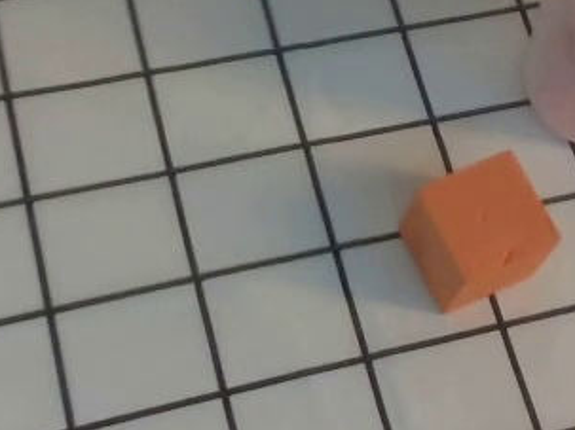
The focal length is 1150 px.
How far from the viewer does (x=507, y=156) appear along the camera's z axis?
37.6 cm

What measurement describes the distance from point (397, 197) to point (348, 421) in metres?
0.08

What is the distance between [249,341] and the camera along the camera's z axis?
1.285 ft

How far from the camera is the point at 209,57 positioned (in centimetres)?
43.6

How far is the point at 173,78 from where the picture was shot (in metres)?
0.43

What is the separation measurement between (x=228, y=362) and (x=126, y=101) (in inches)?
4.24

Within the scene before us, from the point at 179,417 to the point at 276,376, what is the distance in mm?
34

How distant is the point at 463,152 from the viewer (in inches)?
16.48

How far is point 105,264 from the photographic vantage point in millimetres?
400

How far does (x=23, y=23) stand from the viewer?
17.10 inches

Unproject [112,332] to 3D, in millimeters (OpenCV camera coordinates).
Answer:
(-59, 40, 391)

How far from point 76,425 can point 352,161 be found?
136 mm

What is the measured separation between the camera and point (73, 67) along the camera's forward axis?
0.43 meters

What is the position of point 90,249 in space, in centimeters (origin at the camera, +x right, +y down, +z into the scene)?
(-6.8, 1.2, 40.0)

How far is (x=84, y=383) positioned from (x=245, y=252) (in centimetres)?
7.2

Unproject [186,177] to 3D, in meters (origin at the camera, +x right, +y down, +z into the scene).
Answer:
(-0.036, -0.014, 0.415)

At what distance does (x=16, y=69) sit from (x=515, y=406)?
0.697 feet

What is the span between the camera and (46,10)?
43.8cm
